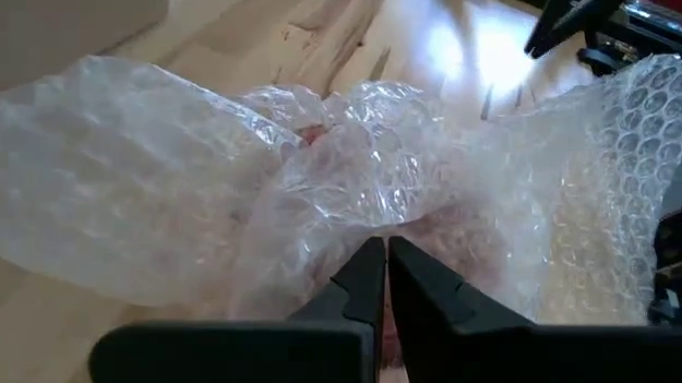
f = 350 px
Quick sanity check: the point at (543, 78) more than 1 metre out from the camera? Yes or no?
no
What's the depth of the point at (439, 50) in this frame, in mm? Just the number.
402
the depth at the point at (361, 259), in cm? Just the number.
8.7
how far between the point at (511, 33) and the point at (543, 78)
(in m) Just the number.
0.093
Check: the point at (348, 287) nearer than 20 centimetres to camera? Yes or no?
yes
